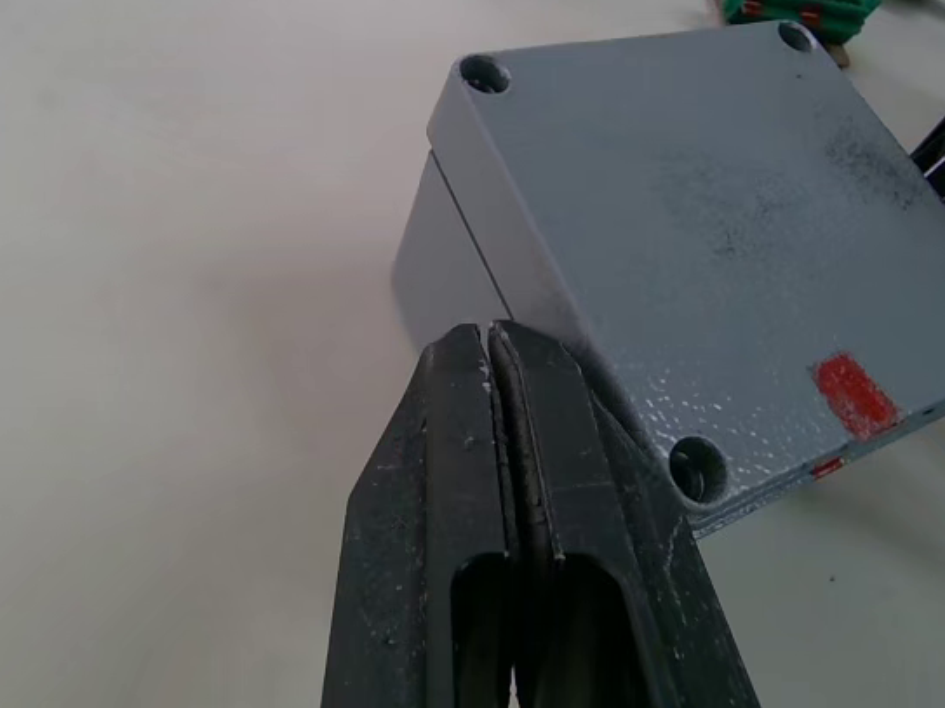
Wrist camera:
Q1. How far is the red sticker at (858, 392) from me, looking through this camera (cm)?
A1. 9.4

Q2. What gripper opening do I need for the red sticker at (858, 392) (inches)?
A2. 0.5

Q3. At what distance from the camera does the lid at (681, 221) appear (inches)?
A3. 4.0

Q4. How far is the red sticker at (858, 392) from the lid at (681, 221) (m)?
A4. 0.034

